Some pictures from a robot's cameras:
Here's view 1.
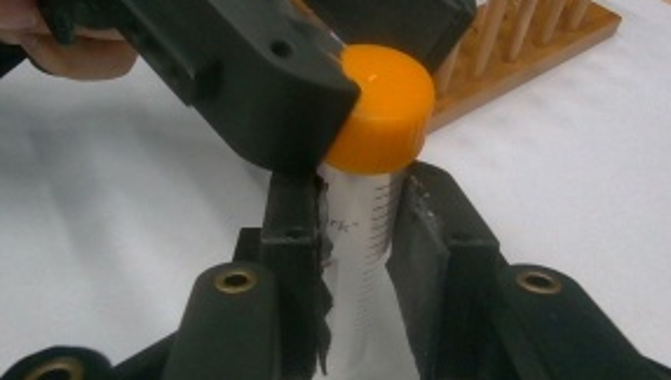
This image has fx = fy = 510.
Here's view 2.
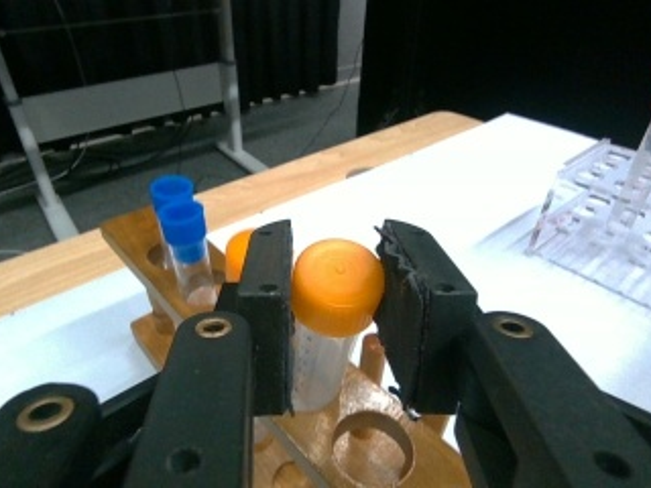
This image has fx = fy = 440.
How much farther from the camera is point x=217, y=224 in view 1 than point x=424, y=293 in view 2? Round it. 7 inches
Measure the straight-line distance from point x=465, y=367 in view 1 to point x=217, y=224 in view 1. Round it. about 7 inches
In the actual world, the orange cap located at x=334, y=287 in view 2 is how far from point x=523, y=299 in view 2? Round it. about 10 inches
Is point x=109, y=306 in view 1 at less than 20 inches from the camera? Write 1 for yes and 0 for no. 1
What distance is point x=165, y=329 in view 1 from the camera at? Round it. about 8 inches
